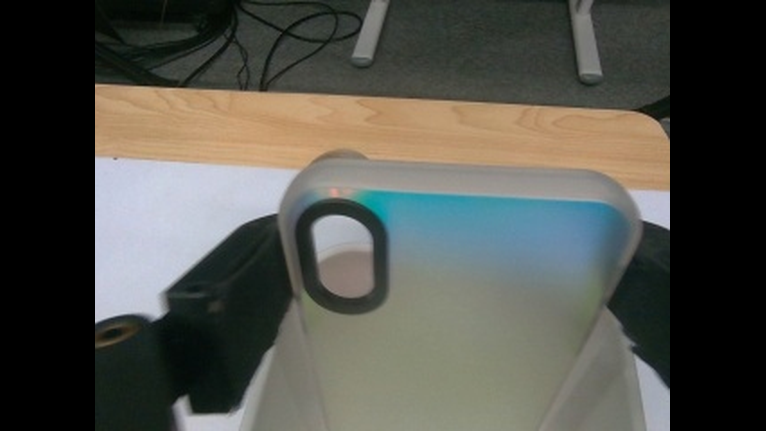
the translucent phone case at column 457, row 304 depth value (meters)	0.09
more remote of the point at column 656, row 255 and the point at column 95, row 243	point at column 95, row 243
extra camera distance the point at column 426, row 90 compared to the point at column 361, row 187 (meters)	1.18
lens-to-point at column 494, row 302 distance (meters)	0.08
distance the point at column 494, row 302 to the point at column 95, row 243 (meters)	0.25
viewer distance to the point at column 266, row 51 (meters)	1.41
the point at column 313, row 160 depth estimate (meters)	0.29
